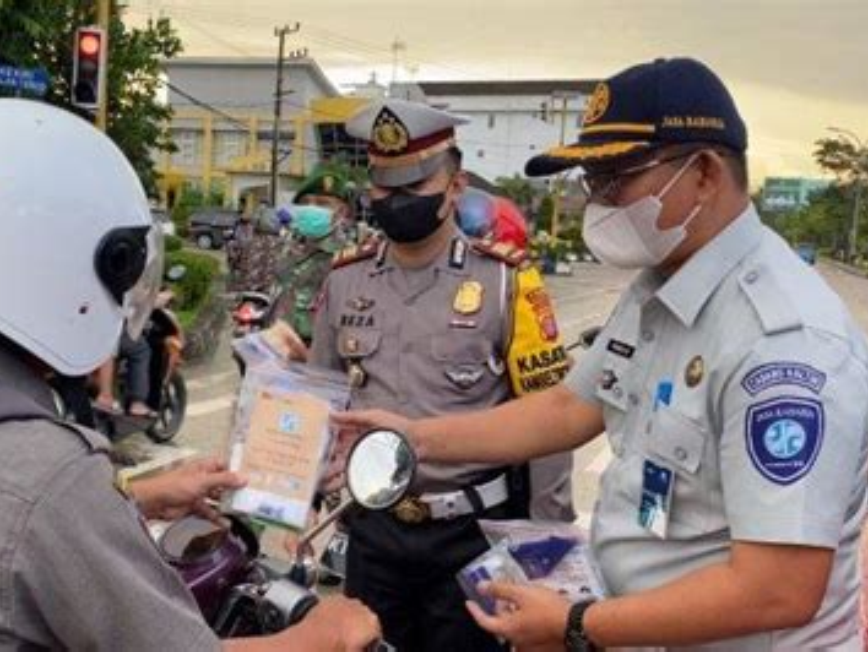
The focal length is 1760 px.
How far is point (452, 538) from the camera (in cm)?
304.0
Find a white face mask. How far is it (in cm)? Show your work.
Location: (633, 229)
Endpoints: (589, 246), (700, 204)
Size in the image = √((700 − 589)² + (246 − 204)²) = 119 px
Physical size ≈ 15.2 cm
Distance from the camera = focal length × physical size ÷ size in the image = 1760 × 15.2 ÷ 119 = 224.8 cm
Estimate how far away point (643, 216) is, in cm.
223.6
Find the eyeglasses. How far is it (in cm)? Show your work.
Location: (621, 177)
Endpoints: (584, 192), (700, 153)
Size in the image = √((700 − 584)² + (192 − 153)²) = 122 px
Physical size ≈ 15.8 cm
Distance from the camera = focal length × physical size ÷ size in the image = 1760 × 15.8 ÷ 122 = 227.9 cm
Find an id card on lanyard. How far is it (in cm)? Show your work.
Location: (655, 481)
Endpoints: (655, 535), (663, 381)
Size in the image = √((663 − 655)² + (535 − 381)²) = 154 px
Physical size ≈ 19.2 cm
Distance from the camera = focal length × physical size ÷ size in the image = 1760 × 19.2 ÷ 154 = 219.4 cm
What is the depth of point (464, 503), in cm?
303.0
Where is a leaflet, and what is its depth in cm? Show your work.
Location: (280, 435)
Endpoints: (273, 523), (288, 361)
Size in the image = √((288 − 273)² + (523 − 361)²) = 163 px
Physical size ≈ 21.1 cm
Distance from the camera = focal length × physical size ÷ size in the image = 1760 × 21.1 ÷ 163 = 227.8 cm
